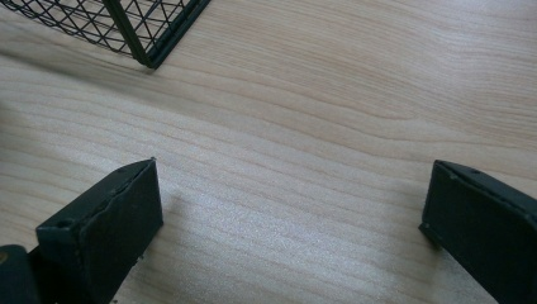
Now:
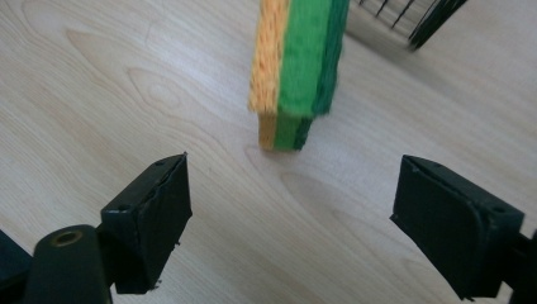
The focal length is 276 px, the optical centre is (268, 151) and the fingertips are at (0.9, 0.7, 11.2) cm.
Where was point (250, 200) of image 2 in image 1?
out of view
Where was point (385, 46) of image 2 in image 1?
[109, 71]
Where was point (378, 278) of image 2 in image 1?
out of view
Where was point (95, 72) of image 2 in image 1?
out of view
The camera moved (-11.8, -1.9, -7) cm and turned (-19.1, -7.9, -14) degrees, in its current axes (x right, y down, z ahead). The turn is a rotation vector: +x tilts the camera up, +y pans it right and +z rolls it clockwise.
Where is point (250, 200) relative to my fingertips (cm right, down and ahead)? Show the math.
In image 1: out of view, so can't triangulate
Estimated depth ≈ 17.3 cm
Right of the camera = (x - centre x) · depth / focal length = (250 - 268) · 17.3 / 276 = -1.1 cm
Down from the camera = (y - centre y) · depth / focal length = (200 - 151) · 17.3 / 276 = 3.1 cm
Offset = (right, down, depth) - fingertips = (-1.1, 3.1, 17.3) - (0.9, 0.7, 11.2) = (-2.0, 2.4, 6.1) cm
Would the fingertips close on that exact spot? no
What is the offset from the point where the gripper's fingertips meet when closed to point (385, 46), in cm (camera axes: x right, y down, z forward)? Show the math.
In image 1: (109, 71)
Lens distortion: small
Without the rotation = (109, 71) rotated by (19.1, 7.9, 14) degrees = (170, -72)
Shift in x = 170 - 385 = -215 px
Pixels from centre = 170 - 268 = -98 px
Depth = (focal length · move right - pixels from centre · move ahead) / shift = (276 · (-11.8) - (-98) · (-7)) / (-215) = (-3256.8 - 686) / (-215) = -3942.8 / (-215) = 18.3 cm
Right of the camera = (x - centre x) · depth / focal length = (385 - 268) · 18.3 / 276 = 7.8 cm
Down from the camera = (y - centre y) · depth / focal length = (46 - 151) · 18.3 / 276 = -7.0 cm
Offset = (right, down, depth) - fingertips = (7.8, -7.0, 18.3) - (0.9, 0.7, 11.2) = (6.9, -7.7, 7.1) cm
Would the fingertips close on that exact spot? no
